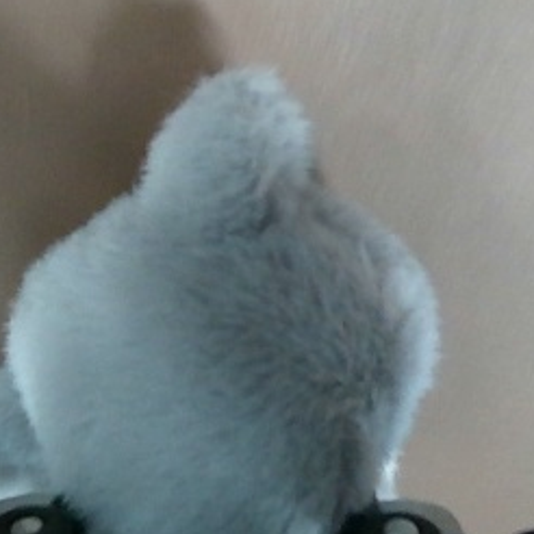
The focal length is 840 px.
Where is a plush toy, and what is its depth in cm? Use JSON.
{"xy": [213, 376], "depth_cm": 11.8}
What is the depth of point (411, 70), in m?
0.158
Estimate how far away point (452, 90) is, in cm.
16.2
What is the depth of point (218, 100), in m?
0.127
